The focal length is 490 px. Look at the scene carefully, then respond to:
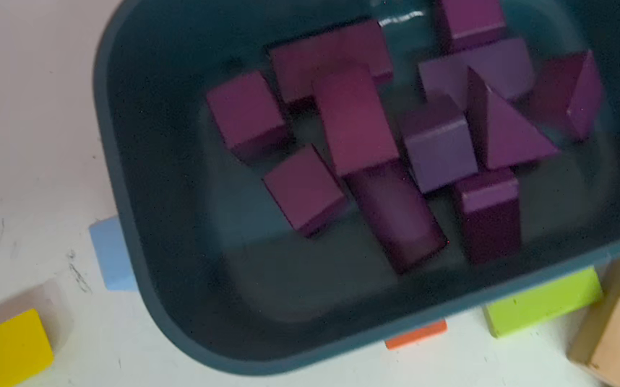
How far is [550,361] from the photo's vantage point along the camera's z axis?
8.93 inches

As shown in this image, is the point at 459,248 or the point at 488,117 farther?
the point at 459,248

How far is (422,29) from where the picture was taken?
26.7 centimetres

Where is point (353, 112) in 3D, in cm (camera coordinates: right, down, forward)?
(2.2, -3.4, 22.7)

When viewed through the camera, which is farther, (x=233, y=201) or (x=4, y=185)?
(x=4, y=185)

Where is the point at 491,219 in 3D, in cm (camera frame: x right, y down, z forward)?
(8.9, 1.2, 22.4)

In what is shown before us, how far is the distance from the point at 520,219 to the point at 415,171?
59mm

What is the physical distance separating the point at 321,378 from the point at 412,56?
0.548 ft

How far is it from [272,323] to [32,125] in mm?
158

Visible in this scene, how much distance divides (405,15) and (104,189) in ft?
0.589

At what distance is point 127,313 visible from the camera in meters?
0.268

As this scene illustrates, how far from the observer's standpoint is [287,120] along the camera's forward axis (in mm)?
267

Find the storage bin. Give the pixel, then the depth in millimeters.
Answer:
(176,44), 256 millimeters

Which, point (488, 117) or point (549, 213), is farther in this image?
point (549, 213)

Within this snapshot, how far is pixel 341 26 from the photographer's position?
0.274 metres

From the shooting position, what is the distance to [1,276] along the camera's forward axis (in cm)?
28.2

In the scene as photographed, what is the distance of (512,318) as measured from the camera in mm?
221

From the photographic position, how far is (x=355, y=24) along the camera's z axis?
0.260 meters
